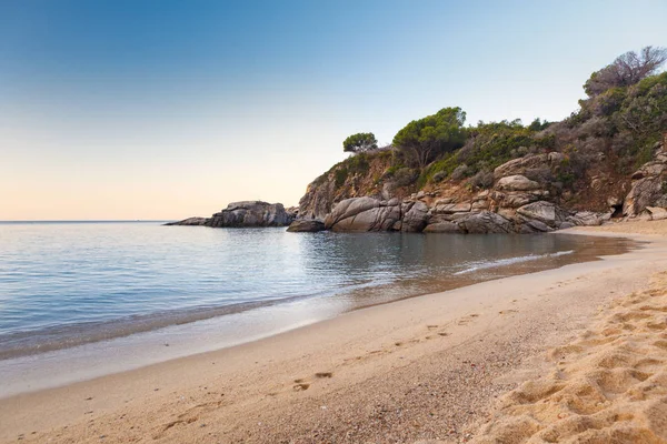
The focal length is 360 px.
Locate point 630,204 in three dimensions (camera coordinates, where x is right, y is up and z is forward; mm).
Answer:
(30761, 1782, 37375)

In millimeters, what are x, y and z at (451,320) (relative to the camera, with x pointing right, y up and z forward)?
(2460, -2044, 7508)

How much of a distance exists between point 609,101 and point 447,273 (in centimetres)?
4947

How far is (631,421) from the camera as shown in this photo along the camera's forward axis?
2701 mm

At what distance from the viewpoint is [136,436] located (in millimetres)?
3498

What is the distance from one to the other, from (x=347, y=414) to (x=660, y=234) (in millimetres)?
34290

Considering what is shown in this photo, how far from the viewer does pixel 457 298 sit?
33.2 feet

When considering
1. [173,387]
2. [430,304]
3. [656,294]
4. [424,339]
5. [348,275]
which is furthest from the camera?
[348,275]

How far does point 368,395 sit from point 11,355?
691 centimetres

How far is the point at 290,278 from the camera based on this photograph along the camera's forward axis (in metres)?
15.8

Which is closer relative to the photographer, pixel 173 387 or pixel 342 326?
pixel 173 387

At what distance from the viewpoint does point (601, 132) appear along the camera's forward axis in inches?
1842

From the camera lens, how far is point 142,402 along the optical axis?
4410mm

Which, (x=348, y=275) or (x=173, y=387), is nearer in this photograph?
(x=173, y=387)

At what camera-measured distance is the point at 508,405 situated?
11.1 ft

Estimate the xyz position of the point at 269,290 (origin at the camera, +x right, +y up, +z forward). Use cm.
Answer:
(-235, -252, 1330)

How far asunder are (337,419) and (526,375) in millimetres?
2253

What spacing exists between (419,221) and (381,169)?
26941 mm

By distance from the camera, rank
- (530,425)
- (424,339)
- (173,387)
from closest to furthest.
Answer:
(530,425) < (173,387) < (424,339)

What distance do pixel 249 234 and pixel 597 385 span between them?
49746 millimetres

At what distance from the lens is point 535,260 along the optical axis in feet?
61.1

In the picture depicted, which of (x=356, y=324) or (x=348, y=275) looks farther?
(x=348, y=275)

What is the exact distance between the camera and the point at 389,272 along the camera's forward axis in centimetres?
1647
